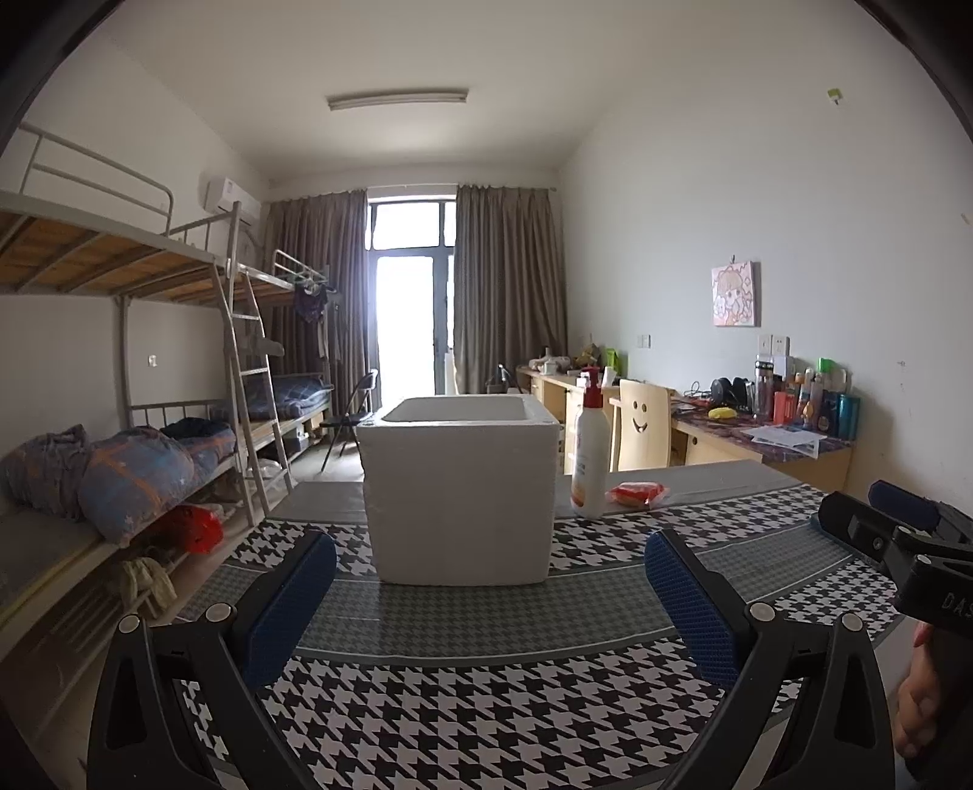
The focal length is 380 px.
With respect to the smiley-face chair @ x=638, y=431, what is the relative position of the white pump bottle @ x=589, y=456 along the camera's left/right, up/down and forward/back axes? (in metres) 0.447 m left, 0.012 m down and 0.897 m back
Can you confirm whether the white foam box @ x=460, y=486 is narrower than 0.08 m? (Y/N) N
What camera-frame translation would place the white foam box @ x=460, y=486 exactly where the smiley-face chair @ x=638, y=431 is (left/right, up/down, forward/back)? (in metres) 0.599 m right, 0.024 m up and 1.049 m forward
